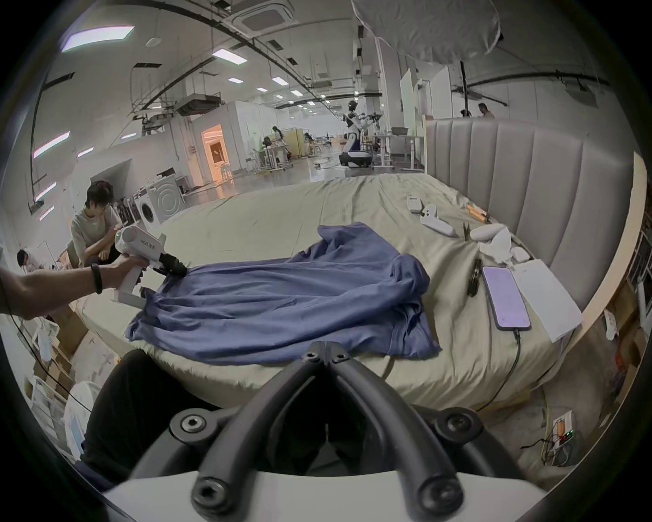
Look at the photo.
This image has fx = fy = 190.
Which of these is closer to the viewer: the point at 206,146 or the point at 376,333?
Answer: The point at 376,333
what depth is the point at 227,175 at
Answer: 6.00 meters
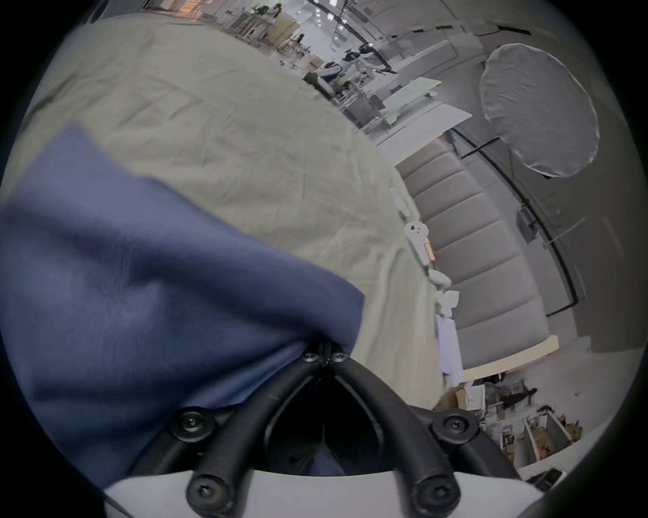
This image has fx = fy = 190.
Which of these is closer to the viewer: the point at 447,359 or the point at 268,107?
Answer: The point at 268,107
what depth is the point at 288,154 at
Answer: 0.24 meters
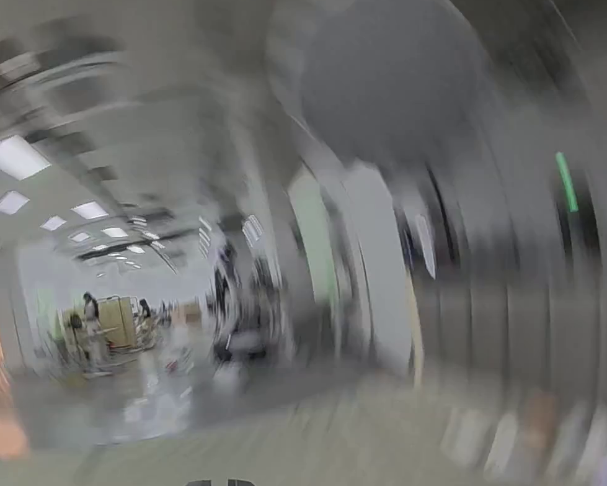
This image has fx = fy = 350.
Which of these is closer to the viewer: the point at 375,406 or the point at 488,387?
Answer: The point at 488,387
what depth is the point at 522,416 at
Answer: 0.87 meters
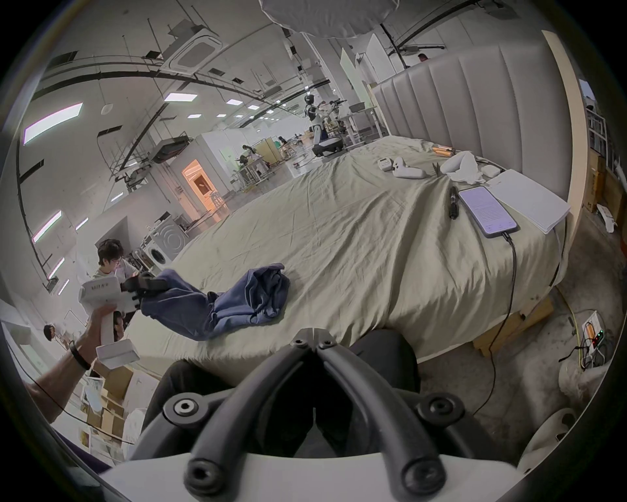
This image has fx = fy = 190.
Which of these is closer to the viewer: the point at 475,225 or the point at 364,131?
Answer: The point at 475,225
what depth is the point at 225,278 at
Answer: 0.54 meters
